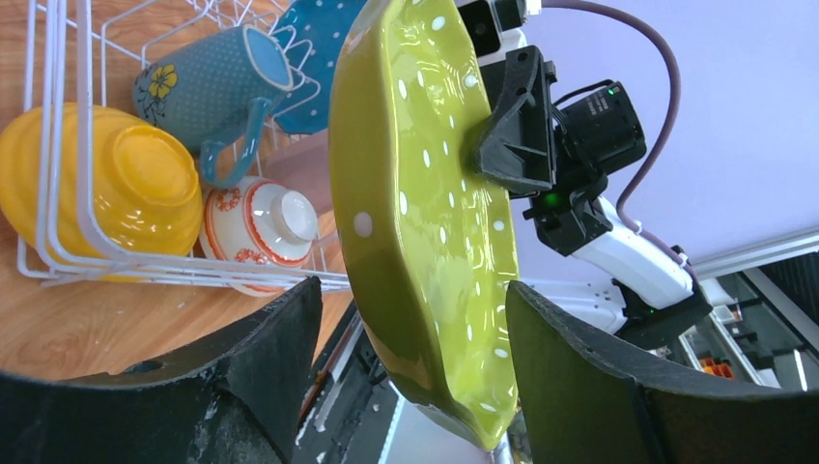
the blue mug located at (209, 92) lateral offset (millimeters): 153 to the left
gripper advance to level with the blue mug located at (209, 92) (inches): 8
